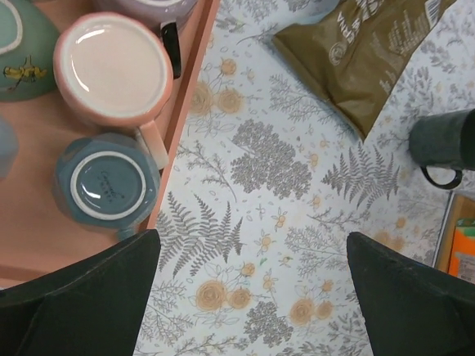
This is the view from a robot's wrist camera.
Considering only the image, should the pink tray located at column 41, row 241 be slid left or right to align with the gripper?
right

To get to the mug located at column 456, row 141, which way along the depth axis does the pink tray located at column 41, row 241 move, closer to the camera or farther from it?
farther

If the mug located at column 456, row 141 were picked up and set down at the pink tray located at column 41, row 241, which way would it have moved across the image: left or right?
left

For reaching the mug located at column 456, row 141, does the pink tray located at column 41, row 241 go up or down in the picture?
up

